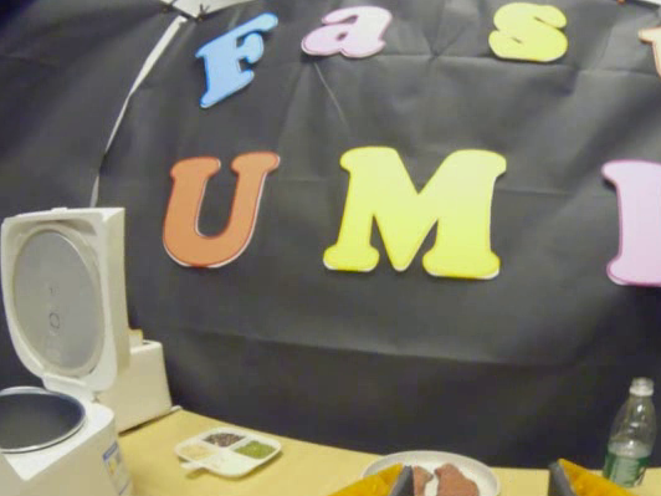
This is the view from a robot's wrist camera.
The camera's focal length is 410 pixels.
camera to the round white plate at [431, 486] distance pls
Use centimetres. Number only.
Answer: 46.0
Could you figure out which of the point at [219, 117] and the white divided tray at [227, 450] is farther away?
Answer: point at [219, 117]
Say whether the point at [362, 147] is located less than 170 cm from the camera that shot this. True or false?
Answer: True.
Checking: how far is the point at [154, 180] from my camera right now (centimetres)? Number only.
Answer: 101.3
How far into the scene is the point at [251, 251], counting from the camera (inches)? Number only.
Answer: 34.6
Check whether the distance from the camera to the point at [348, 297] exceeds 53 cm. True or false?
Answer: True.
